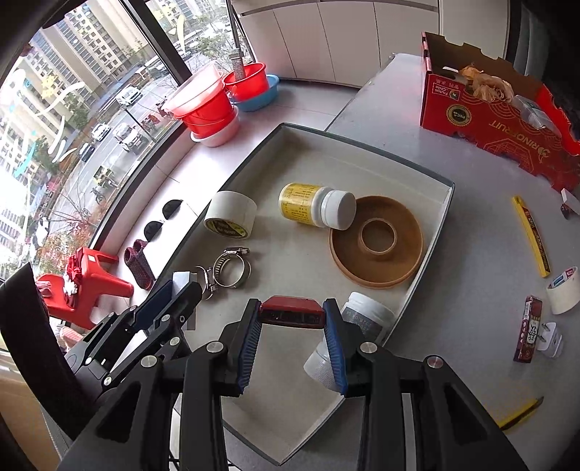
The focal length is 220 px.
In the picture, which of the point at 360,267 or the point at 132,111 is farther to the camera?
the point at 132,111

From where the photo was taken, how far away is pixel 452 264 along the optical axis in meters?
0.168

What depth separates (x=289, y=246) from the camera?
0.211 meters

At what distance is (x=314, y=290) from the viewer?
0.190m

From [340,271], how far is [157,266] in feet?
2.473

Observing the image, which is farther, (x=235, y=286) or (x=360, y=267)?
(x=235, y=286)

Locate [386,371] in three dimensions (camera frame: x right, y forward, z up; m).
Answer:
(0.032, 0.062, -0.042)

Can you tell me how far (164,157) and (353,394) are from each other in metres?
1.474

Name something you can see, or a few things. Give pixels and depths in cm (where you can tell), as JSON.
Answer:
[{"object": "white jar", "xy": [366, 315], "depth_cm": 13.7}, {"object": "red carton", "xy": [497, 120]}, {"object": "yellow strip", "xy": [531, 235]}, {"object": "small tape", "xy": [562, 293]}, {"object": "red block", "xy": [291, 311], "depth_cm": 11.1}]

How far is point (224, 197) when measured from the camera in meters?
0.193

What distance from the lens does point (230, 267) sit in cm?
21.8

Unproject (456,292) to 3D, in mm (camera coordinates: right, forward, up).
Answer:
(146, 158, -40)

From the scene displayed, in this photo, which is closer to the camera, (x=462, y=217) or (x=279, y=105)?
(x=462, y=217)

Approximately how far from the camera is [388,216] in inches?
7.18

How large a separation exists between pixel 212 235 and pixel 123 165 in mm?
1359

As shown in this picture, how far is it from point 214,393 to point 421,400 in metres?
0.070

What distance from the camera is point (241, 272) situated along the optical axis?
214 millimetres

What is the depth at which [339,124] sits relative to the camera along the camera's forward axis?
0.857ft
